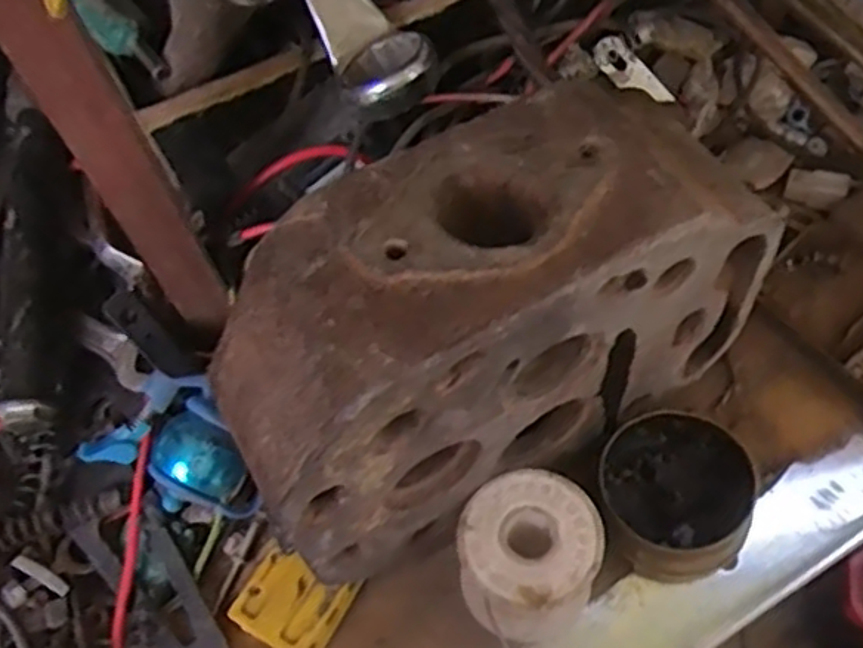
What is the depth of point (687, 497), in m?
0.347
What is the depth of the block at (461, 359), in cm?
31.0
